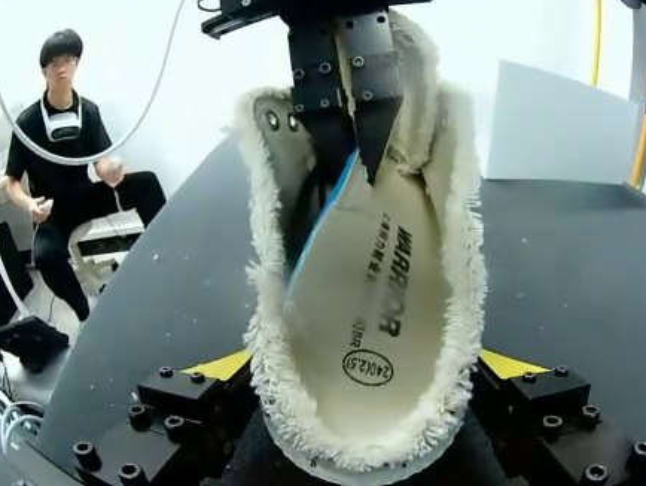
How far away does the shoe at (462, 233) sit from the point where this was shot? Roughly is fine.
10 centimetres
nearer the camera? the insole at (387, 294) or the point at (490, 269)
the insole at (387, 294)
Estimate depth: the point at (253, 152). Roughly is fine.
11 centimetres
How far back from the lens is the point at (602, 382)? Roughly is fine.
9 centimetres
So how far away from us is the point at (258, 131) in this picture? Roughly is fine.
11 centimetres
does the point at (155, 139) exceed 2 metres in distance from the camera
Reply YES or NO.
NO
